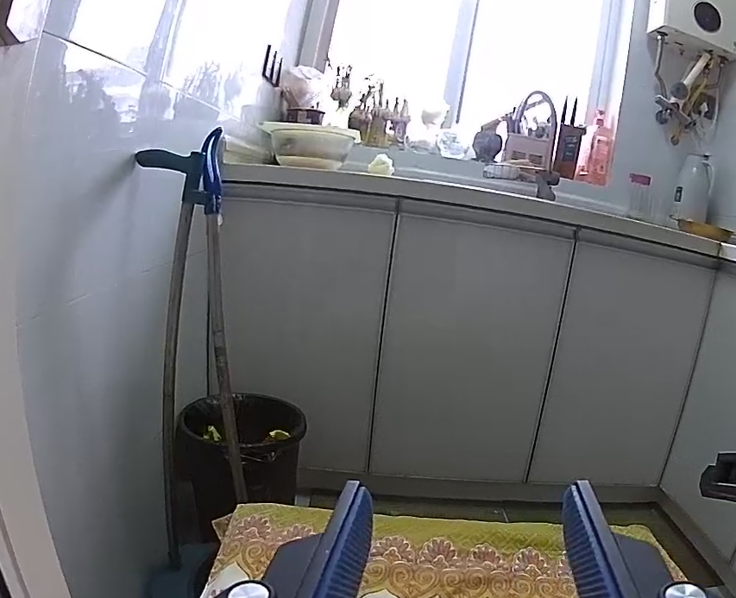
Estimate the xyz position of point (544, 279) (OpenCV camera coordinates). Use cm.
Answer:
(39.3, -4.9, 114.8)

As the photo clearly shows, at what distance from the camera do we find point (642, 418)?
1.21 meters

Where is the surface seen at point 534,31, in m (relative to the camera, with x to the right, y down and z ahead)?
(0.547, -0.985, 1.686)

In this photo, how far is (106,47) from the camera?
0.55 metres

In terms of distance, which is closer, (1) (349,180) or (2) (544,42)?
(1) (349,180)

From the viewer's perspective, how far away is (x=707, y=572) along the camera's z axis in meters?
0.97

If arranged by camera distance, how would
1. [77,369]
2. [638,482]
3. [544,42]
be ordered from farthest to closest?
[544,42] > [638,482] > [77,369]

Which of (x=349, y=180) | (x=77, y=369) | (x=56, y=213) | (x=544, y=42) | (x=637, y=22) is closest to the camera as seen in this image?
(x=56, y=213)

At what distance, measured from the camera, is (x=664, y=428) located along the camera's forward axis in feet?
4.00

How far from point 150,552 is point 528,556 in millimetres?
649

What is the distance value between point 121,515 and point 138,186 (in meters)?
0.49

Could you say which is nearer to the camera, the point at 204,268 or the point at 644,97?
the point at 204,268

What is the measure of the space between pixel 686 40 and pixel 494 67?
682 millimetres

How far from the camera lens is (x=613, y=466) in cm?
124.7

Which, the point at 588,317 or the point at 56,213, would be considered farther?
the point at 588,317

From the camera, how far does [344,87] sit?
1.63m

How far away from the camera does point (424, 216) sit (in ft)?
3.70

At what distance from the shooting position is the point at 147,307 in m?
0.83

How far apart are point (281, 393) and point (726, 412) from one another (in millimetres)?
1048

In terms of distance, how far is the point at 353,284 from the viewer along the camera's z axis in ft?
3.80

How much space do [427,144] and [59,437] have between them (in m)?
1.44

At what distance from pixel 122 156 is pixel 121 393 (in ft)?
1.12

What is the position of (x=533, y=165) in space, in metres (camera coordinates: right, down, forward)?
(0.496, -0.424, 1.560)
